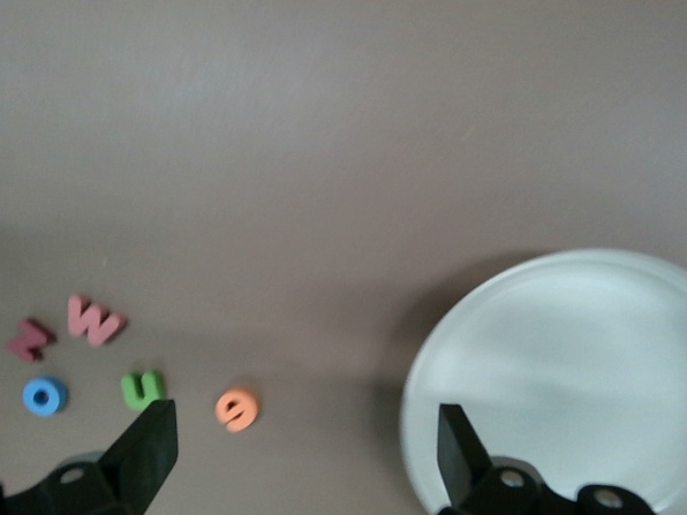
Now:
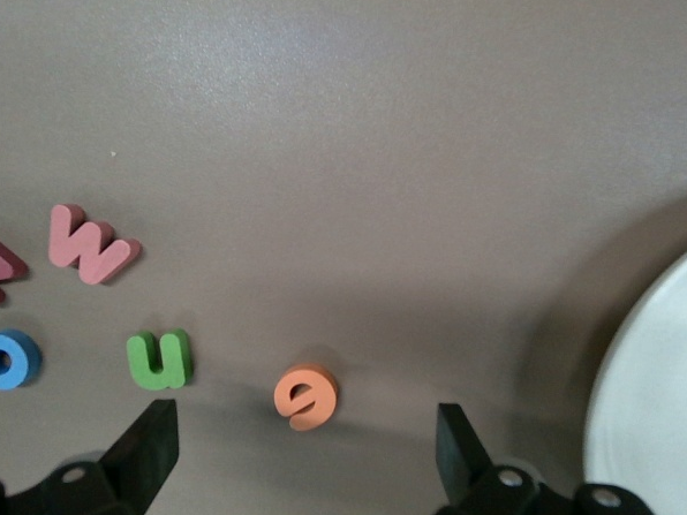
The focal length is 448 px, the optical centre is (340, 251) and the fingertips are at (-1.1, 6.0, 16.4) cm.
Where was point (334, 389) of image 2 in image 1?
[255, 402]
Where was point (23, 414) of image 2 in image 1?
[57, 432]
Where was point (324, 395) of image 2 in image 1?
[248, 407]
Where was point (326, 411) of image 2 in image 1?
[250, 418]
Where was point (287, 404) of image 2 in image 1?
[224, 415]
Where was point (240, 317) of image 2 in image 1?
[192, 359]
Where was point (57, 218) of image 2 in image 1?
[72, 303]
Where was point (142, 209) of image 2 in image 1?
[125, 294]
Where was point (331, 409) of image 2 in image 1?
[254, 416]
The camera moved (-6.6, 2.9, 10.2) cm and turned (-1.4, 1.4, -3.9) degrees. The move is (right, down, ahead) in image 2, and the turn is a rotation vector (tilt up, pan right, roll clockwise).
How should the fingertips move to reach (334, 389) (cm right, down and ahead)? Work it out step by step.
Same point in image 1: (255, 402)
Lens distortion: small
Corrected for the turn = (255, 402) rotated by (1.4, -1.4, 3.9) degrees = (235, 384)
Shift in x = 235 - 334 = -99 px
Pixels from centre = 235 - 340 = -105 px
Depth = (focal length * move right - pixels from centre * move ahead) / shift = (448 * (-6.6) - (-105) * 10.2) / (-99) = (-2956.8 - (-1071)) / (-99) = -1885.8 / (-99) = 19.0 cm
Right of the camera = (x - centre x) * depth / focal length = (334 - 340) * 19.0 / 448 = -0.3 cm
Down from the camera = (y - centre y) * depth / focal length = (389 - 251) * 19.0 / 448 = 5.9 cm
Offset = (right, down, depth) - fingertips = (-0.3, 5.9, 19.0) - (-1.1, 6.0, 16.4) = (0.8, -0.1, 2.6) cm
Is that point where the fingertips would close? no
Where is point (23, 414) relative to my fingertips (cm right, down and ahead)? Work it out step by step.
Same point in image 1: (57, 432)
Lens distortion: small, but the shift is too small to rely on once the turn is undone
Depth: about 20.0 cm
Right of the camera: about -14.4 cm
Down from the camera: about 7.4 cm
Offset = (right, down, depth) - fingertips = (-14.4, 7.4, 20.0) - (-1.1, 6.0, 16.4) = (-13.3, 1.4, 3.6) cm
Is that point where the fingertips would close? no
